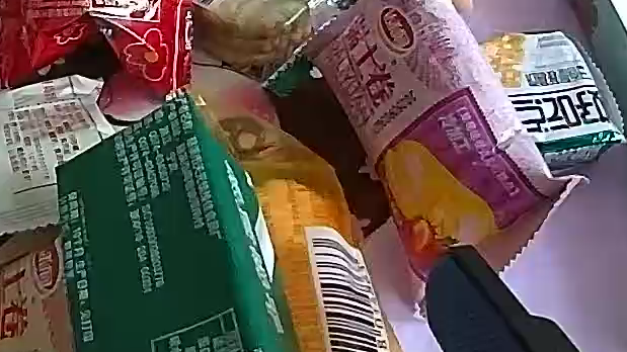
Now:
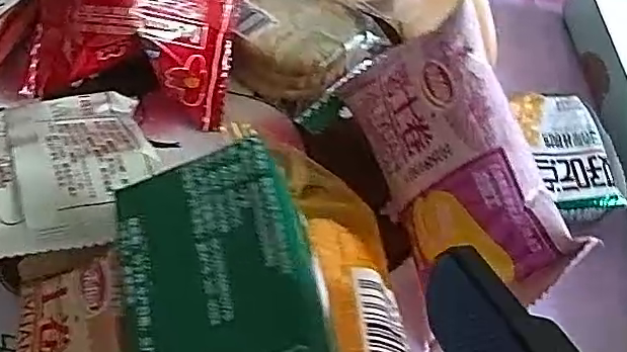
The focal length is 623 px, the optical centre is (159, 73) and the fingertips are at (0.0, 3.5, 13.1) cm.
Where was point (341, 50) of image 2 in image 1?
[305, 8]
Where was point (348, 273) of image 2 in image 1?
[302, 232]
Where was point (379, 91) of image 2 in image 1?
[342, 45]
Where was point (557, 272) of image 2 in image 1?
[541, 216]
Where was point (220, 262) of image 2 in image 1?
[151, 228]
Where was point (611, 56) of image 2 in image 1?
out of view
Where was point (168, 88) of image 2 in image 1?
[130, 65]
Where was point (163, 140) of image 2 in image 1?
[127, 117]
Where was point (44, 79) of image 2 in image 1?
[7, 70]
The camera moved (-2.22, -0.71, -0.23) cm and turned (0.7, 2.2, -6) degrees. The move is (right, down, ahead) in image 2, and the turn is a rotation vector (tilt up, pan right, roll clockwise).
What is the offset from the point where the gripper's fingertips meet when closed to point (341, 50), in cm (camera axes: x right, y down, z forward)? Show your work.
In image 1: (305, 8)
Lens distortion: small
Without the rotation = (305, 8) rotated by (-0.7, -2.2, 6) degrees = (285, 30)
Parallax in x = 285 - 341 = -56 px
Pixels from centre = 285 - 159 = 126 px
Depth = (focal length · move right - pixels from centre · move ahead) / parallax = (623 · (-2.22) - 126 · (-0.23)) / (-56) = (-1383.06 - (-28.98)) / (-56) = -1354.08 / (-56) = 24.2 cm
Right of the camera ≈ 7.3 cm
Down from the camera ≈ -0.9 cm
Offset = (right, down, depth) - fingertips = (7.3, -0.9, 24.2) - (0.0, 3.5, 13.1) = (7.3, -4.4, 11.1) cm
Between the fingers? no
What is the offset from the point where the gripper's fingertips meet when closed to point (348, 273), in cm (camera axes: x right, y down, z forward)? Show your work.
In image 1: (302, 232)
Lens distortion: too large to triangulate
Estimated depth ≈ 13.8 cm
Right of the camera ≈ 4.5 cm
Down from the camera ≈ 4.8 cm
Offset = (right, down, depth) - fingertips = (4.5, 4.8, 13.8) - (0.0, 3.5, 13.1) = (4.5, 1.3, 0.7) cm
Between the fingers? maybe
